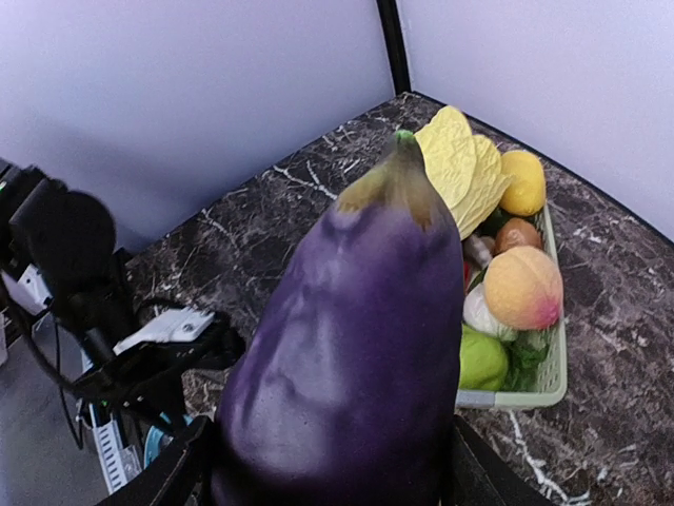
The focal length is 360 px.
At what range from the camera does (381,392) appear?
7.0cm

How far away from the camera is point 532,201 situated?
0.34 metres

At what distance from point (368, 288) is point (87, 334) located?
0.25m

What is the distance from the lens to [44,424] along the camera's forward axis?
1.438 ft

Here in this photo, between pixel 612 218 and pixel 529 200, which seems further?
pixel 612 218

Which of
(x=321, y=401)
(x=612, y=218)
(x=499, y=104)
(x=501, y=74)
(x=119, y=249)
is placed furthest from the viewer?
(x=119, y=249)

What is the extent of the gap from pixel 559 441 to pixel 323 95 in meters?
0.72

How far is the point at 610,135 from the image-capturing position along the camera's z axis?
1.325ft

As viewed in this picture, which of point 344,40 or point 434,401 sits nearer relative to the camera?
point 434,401

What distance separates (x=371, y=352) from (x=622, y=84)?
1.765 feet

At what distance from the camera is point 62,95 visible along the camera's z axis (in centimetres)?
43.7

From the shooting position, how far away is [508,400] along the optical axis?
0.840 ft

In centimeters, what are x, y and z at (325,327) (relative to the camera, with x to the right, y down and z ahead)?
(0.0, 1.5, 7.4)

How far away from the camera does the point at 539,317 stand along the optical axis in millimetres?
269

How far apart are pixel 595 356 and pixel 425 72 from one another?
0.65 m

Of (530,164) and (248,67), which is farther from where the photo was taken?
(248,67)

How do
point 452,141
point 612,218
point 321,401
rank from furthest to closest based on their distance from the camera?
point 612,218, point 452,141, point 321,401

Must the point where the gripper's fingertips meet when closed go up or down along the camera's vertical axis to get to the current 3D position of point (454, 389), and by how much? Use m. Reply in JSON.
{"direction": "up", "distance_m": 0.019}

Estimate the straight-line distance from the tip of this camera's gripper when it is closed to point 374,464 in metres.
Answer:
0.03

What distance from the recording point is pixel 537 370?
0.31 metres

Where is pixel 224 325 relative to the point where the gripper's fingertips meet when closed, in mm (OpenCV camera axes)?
(-71, -3, 145)

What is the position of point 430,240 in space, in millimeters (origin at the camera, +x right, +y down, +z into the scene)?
(23, -3, 78)

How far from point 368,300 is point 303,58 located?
69.5 cm

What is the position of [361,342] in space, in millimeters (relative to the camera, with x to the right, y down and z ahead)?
(7, 18, 72)

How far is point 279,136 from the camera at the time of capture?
718mm

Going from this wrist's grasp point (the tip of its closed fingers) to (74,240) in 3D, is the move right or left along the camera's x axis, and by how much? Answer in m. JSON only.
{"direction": "left", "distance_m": 0.156}

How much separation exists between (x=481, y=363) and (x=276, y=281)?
0.994ft
